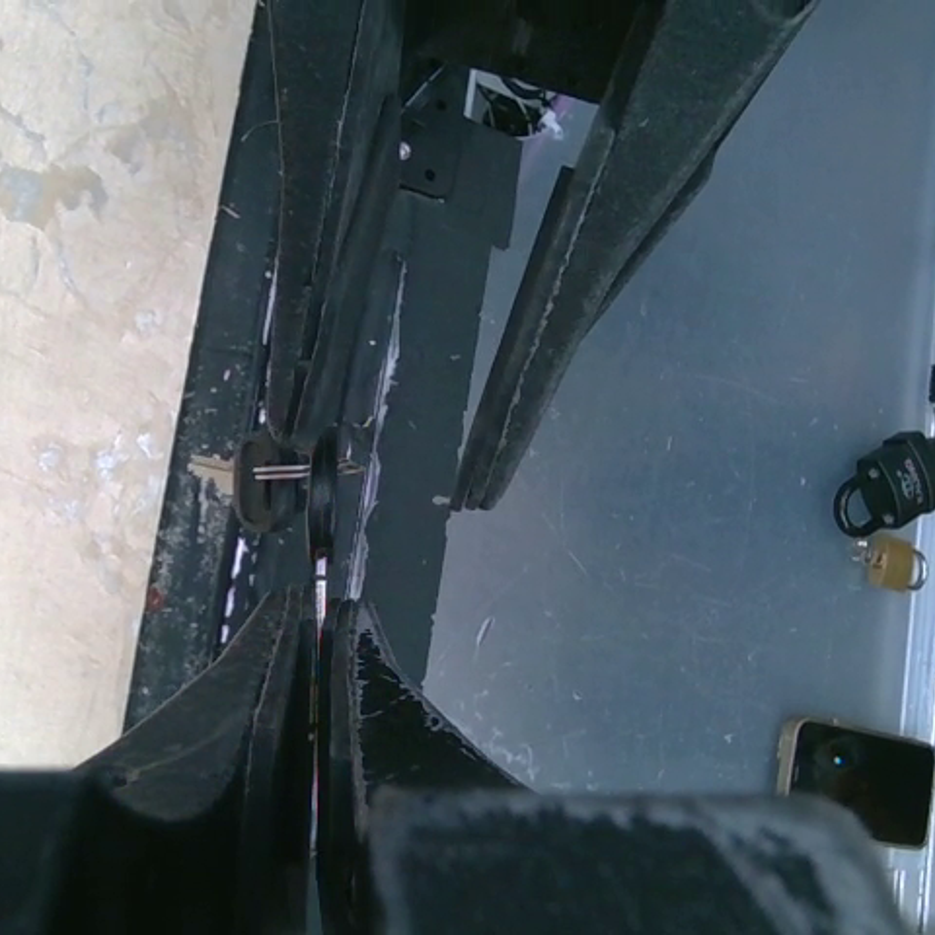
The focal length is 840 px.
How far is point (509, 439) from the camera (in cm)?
11.9
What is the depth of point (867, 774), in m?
0.569
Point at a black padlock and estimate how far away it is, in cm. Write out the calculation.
Pixel: (897, 482)
Opposite edges: (874, 449), (910, 521)
Span in pixels = sqrt((910 - 874)^2 + (521 - 449)^2) = 80 px
Actual span: about 5.5 cm
Distance = focal length * actual span / span in pixels = 840 * 5.5 / 80 = 57.8 cm
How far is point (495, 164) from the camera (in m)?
0.468
